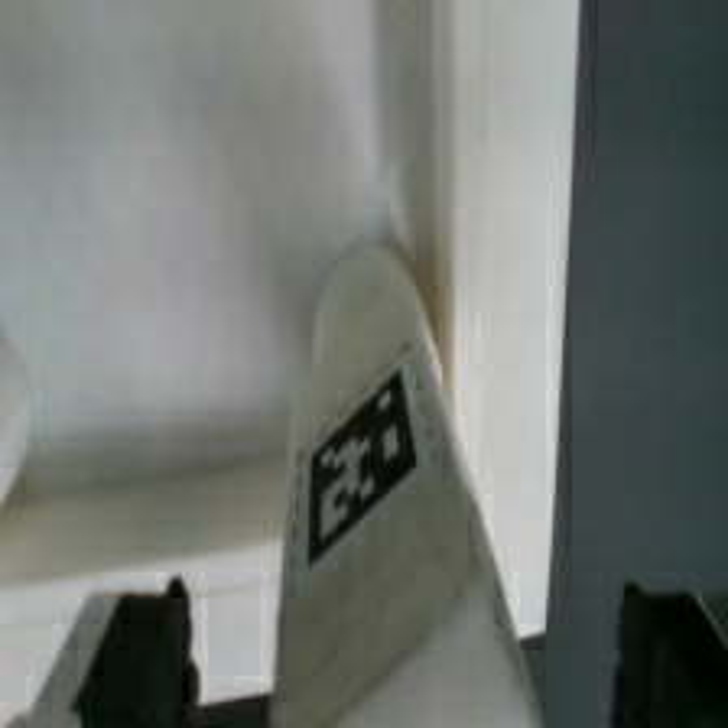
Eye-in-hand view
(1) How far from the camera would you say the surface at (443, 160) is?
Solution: 5.0 inches
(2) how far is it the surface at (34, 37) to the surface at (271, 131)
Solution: 2.3 inches
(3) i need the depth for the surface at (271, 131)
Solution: 5.4 inches
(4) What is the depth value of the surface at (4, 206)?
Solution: 5.3 inches
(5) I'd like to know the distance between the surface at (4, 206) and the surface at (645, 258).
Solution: 7.1 inches
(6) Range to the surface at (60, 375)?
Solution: 5.8 inches
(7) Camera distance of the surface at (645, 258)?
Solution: 6.1 inches
